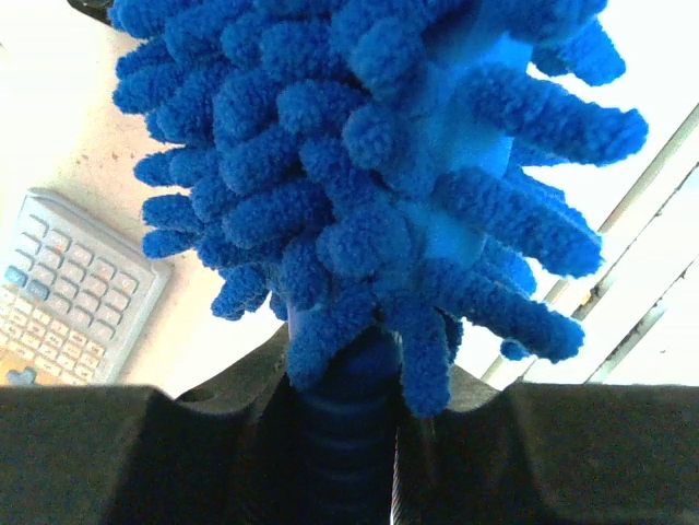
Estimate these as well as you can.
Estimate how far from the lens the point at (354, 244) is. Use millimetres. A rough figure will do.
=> 63
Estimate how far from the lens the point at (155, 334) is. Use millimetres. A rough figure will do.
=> 238
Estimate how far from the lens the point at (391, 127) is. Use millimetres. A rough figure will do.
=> 60
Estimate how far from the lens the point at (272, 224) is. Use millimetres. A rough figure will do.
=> 70
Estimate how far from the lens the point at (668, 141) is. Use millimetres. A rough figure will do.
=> 187
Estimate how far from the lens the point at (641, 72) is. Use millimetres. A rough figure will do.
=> 181
